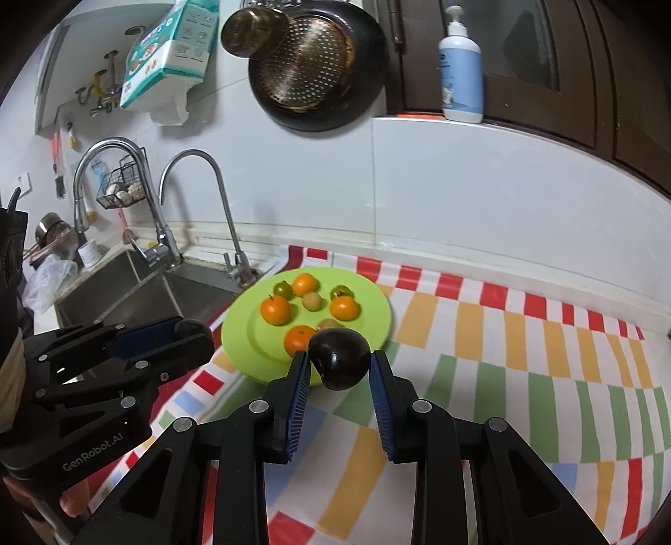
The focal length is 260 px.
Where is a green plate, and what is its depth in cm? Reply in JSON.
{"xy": [252, 343], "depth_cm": 30.3}
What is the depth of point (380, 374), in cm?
9.7
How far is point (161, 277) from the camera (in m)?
0.530
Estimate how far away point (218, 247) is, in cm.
56.4
